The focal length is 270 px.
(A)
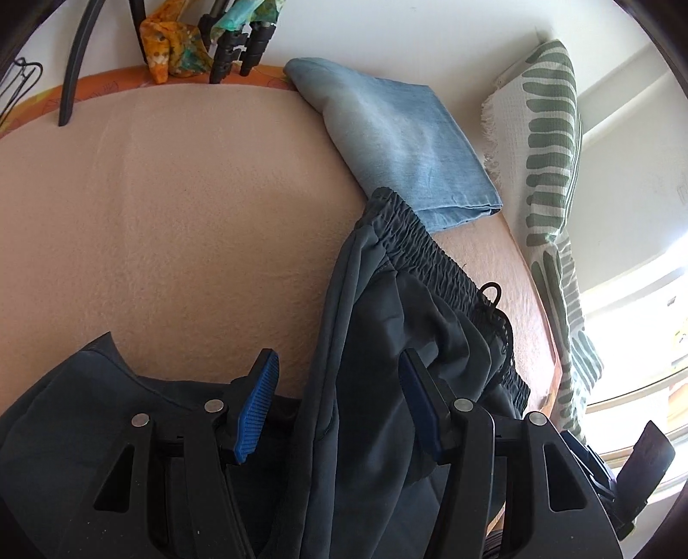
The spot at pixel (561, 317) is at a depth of 0.413 m.
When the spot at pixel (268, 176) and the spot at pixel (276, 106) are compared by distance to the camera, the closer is the spot at pixel (268, 176).
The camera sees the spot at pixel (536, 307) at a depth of 0.357 m.
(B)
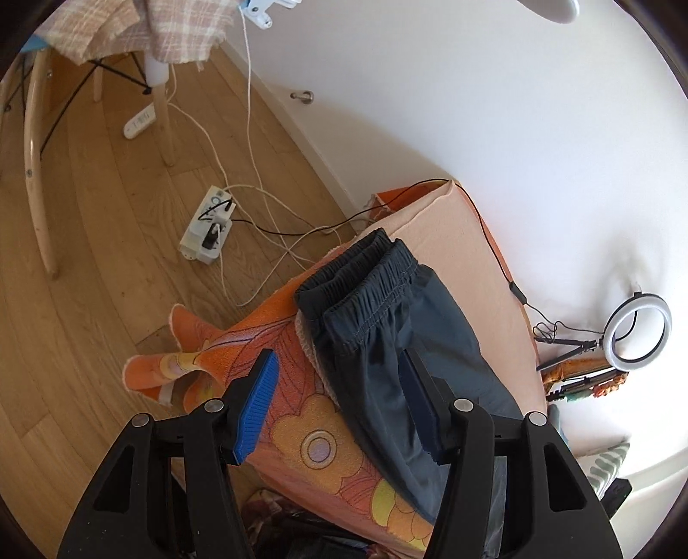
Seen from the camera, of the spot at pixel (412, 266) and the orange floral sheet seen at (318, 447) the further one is the spot at pixel (412, 266).
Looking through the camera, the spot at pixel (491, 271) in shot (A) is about 0.302 m away.
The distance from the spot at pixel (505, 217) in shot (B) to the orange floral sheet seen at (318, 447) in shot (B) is 0.605 m.
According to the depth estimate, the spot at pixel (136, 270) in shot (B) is 0.349 m from the camera.
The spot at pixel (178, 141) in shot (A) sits 0.149 m from the camera.
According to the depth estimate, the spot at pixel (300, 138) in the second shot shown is 0.701 m from the camera.
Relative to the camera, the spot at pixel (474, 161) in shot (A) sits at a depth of 0.298 m.
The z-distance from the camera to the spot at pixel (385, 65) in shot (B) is 0.473 m.
